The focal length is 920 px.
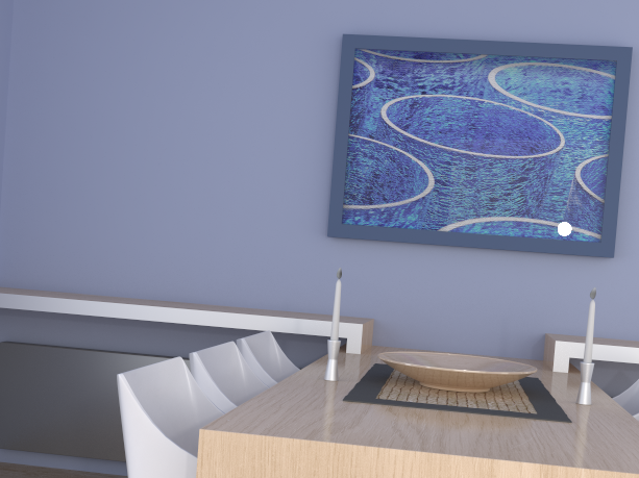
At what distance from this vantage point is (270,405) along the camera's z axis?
2.24 meters

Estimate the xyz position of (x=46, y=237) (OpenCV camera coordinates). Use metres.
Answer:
(-1.29, 0.00, 4.43)

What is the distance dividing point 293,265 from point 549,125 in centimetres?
129

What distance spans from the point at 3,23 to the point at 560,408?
320cm

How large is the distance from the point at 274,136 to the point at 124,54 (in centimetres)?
81

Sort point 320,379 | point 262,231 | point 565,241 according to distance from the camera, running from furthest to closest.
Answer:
point 262,231 → point 565,241 → point 320,379

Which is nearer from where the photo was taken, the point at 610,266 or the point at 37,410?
the point at 610,266

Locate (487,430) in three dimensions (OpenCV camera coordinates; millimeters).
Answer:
(389, 444, 2107)

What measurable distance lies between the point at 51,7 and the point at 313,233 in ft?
5.38

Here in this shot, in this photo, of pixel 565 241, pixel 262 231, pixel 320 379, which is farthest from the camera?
pixel 262 231

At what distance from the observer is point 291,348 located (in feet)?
13.9

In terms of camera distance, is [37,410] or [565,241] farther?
[37,410]

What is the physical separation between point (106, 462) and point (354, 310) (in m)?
1.39

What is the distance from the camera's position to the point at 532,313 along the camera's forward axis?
4063mm

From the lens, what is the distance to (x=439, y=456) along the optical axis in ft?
5.90

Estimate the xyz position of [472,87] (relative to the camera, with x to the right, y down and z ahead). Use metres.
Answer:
(0.67, -0.66, 4.07)

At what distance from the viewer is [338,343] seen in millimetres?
2805

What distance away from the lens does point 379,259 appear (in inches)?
164

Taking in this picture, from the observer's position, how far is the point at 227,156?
430cm

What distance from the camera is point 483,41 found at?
407 centimetres

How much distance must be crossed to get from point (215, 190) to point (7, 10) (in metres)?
1.29

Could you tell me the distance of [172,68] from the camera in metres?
4.36

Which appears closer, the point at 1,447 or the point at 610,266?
the point at 610,266
